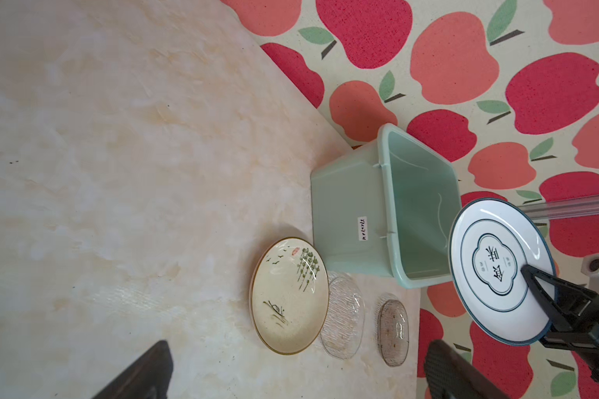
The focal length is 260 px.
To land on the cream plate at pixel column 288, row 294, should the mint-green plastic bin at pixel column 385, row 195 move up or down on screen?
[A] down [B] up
A
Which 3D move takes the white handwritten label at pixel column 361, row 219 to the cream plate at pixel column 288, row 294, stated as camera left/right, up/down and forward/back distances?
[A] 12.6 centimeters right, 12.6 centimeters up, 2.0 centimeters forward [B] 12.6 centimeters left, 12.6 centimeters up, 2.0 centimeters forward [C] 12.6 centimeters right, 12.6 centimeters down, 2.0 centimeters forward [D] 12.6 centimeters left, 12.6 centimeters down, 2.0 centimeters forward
D
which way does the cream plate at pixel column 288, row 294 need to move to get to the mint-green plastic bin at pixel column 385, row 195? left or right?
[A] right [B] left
A
